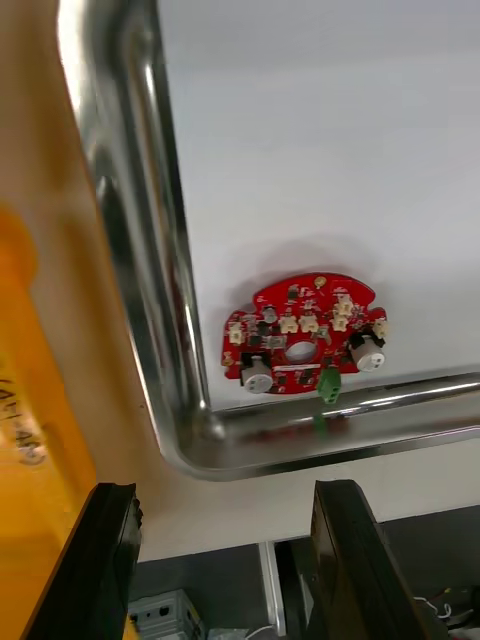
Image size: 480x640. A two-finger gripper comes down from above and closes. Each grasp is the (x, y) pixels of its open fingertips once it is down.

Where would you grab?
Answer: [[206, 362], [344, 387]]

